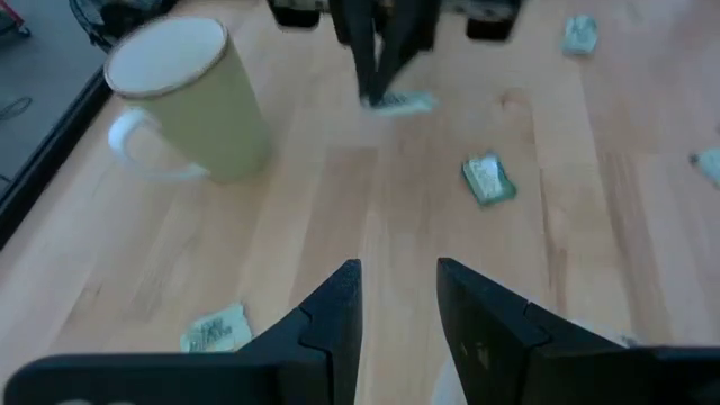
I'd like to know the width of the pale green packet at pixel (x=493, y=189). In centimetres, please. 3.2
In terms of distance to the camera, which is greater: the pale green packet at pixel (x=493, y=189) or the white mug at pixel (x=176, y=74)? pale green packet
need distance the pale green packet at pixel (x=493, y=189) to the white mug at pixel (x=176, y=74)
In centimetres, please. 25.3
